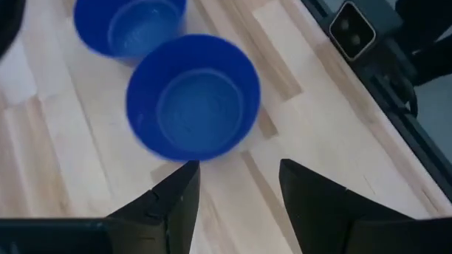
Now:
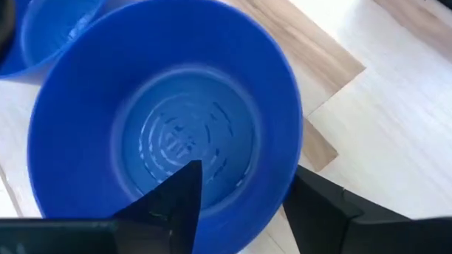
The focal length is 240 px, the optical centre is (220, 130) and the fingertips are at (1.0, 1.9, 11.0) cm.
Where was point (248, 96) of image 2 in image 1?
[239, 91]
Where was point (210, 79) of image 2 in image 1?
[220, 79]
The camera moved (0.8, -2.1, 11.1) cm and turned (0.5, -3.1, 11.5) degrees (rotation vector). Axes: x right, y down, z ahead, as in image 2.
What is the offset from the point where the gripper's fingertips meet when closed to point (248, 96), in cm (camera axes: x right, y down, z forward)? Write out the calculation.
Same point in image 1: (239, 91)
Lens distortion: small
With the camera's turn undone = (239, 91) rotated by (-0.5, 3.1, -11.5) degrees = (244, 89)
Parallax in y = 89 − 96 = -7 px, too small to triangulate
Depth by eye ≈ 13.8 cm
Right of the camera = (x − centre x) × depth / focal length = (248 − 220) × 13.8 / 240 = 1.6 cm
Down from the camera = (y − centre y) × depth / focal length = (96 − 130) × 13.8 / 240 = -2.0 cm
Offset = (right, down, depth) − fingertips = (1.6, -2.0, 13.8) − (1.0, 1.9, 11.0) = (0.6, -3.9, 2.8) cm
Would closing now pinch that exact spot? no
